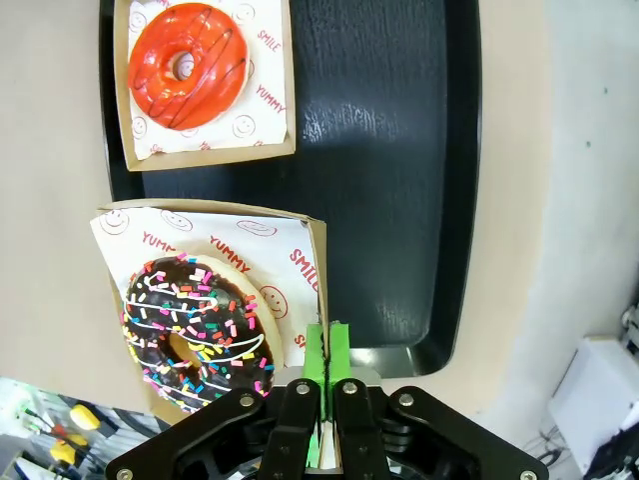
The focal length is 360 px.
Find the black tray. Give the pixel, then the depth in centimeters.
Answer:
[399, 150], 26.8 centimeters

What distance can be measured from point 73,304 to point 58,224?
0.10 metres

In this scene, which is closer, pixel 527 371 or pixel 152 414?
pixel 152 414

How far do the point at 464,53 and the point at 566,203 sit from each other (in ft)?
4.07

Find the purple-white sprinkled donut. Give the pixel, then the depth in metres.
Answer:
(198, 320), 0.150 metres

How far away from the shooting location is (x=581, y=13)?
2.750 feet

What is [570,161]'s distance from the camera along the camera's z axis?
42.70 inches

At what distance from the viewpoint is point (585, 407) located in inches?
49.78

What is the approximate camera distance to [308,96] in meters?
0.26

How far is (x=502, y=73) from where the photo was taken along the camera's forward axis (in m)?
0.24

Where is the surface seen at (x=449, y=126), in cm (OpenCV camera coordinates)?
(9.9, -9.3, 25.6)

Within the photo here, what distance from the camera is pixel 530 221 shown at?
28.9cm

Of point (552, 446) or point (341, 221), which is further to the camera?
point (552, 446)

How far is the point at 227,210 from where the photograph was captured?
5.76 inches

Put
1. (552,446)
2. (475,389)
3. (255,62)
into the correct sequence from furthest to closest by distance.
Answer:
1. (552,446)
2. (475,389)
3. (255,62)

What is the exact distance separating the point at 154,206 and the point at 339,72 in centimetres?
17.2

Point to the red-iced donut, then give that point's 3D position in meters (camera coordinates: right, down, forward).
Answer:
(187, 67), at (-0.095, -0.129, 0.225)

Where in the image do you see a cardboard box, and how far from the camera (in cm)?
(312,262), 14.8 cm

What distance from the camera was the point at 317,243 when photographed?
0.465 feet

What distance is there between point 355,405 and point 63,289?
15.12 inches

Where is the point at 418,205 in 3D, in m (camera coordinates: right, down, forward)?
(0.079, -0.034, 0.283)
